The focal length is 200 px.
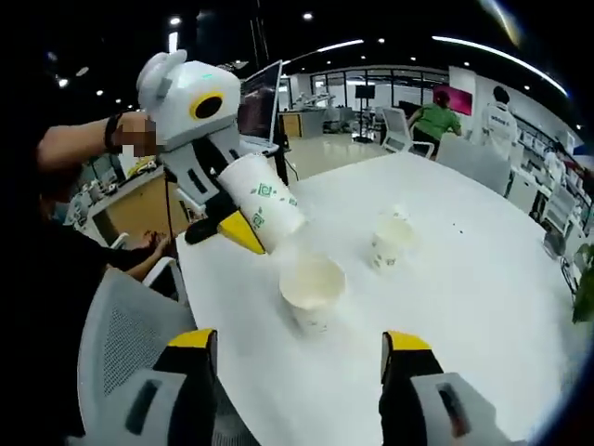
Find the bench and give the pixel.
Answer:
[483, 279]

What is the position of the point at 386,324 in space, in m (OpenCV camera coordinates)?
(0.132, 0.129, 0.251)

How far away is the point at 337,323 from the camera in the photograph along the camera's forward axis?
0.871ft

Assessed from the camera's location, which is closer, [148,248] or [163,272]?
[163,272]

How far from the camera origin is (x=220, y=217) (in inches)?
6.19

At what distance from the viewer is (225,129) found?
16.2 cm

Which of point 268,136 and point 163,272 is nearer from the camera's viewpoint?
point 268,136

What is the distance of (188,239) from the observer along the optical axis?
44.3 centimetres

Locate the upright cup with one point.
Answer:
(312, 290)

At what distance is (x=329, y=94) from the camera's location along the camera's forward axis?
3931mm

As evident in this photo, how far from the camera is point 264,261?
37.8 centimetres

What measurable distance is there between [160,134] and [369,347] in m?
0.334

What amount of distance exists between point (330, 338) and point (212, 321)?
192 mm

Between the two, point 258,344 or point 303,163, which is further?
point 303,163

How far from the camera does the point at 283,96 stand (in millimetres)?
4456

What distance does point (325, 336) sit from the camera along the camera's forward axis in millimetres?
251

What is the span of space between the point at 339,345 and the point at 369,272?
0.147 m

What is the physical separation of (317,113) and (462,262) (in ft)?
15.841

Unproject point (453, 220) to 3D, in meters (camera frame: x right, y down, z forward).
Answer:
(0.440, -0.051, 0.424)
